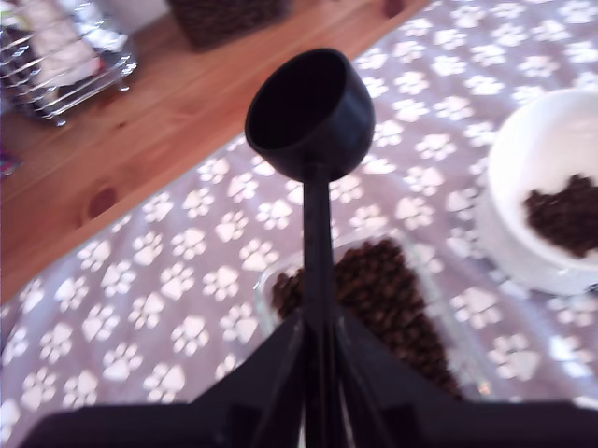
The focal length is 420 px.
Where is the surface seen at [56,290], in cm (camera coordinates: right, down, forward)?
(-23.4, 5.8, 40.0)

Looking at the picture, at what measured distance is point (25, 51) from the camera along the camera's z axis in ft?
1.45

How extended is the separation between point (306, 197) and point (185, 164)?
34.0cm

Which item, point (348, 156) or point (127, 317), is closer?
point (348, 156)

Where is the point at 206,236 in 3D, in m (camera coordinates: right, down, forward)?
(-0.094, 0.007, 0.402)

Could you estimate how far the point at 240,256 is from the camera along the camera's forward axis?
0.39 m

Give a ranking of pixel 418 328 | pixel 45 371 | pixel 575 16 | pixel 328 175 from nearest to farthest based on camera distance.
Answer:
pixel 328 175 < pixel 418 328 < pixel 45 371 < pixel 575 16

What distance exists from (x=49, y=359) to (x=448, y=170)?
0.40 meters

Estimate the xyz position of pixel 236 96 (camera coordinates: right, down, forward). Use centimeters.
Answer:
(-7.8, -15.2, 48.6)

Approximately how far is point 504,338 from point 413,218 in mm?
119

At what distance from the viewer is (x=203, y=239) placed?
401mm

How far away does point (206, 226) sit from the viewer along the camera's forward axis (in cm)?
40.8

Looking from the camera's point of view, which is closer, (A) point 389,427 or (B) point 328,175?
(A) point 389,427

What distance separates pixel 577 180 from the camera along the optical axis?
0.32 metres

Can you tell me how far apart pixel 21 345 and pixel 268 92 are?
0.36 metres

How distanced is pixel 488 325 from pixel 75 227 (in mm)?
400

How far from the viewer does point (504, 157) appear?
0.988 ft

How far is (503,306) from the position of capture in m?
0.32

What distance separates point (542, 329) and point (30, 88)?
554 millimetres

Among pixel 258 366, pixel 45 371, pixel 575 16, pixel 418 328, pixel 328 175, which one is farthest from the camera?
pixel 575 16

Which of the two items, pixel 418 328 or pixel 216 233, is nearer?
pixel 418 328

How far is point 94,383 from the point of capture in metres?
0.35

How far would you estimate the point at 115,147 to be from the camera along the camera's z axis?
1.579 feet
